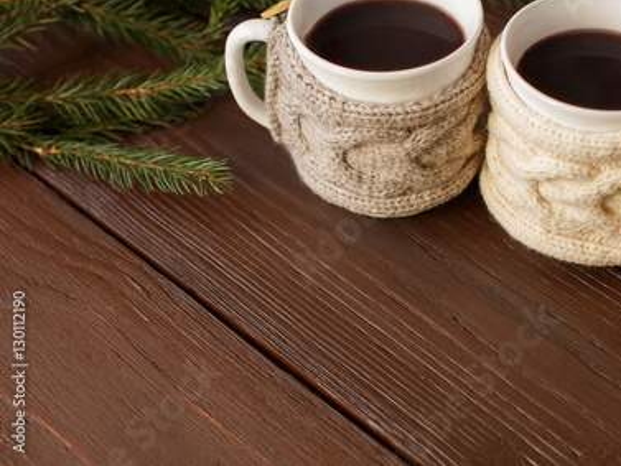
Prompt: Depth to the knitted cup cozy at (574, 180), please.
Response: 46.8 cm

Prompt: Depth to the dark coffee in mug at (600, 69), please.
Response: 48.6 cm

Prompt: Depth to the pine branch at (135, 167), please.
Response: 54.8 cm

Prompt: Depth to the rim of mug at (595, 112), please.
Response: 44.2 cm

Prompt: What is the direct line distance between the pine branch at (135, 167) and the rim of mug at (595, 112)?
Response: 23.2 cm

